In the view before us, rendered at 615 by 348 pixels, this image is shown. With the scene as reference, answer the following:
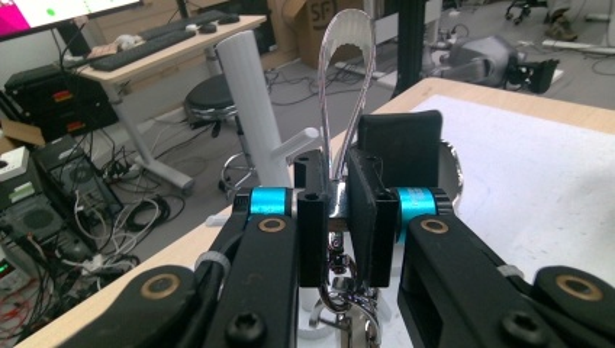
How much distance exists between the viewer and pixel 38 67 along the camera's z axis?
2.19m

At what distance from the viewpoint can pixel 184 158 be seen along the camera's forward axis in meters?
1.80

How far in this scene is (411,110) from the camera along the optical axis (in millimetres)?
588

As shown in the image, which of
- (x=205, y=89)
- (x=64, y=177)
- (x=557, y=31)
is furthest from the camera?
(x=557, y=31)

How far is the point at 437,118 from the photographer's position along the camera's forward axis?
1.047ft

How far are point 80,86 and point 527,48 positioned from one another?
305.0 cm

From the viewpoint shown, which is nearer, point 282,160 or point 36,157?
point 282,160

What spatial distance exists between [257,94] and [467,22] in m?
3.10

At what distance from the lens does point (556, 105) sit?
538 mm

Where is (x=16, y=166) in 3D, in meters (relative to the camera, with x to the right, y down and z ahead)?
(-1.154, -0.032, 1.239)

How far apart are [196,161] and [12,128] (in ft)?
3.97

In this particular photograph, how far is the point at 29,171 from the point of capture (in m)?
1.24

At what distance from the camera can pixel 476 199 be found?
0.39m

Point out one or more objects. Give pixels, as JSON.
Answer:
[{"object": "keyring strap", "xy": [347, 87]}]

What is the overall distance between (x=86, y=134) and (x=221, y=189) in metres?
1.51

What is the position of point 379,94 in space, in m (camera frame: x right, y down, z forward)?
(0.449, -0.498, 1.978)

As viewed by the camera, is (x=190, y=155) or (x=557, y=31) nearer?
(x=190, y=155)

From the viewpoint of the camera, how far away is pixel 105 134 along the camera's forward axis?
7.370ft
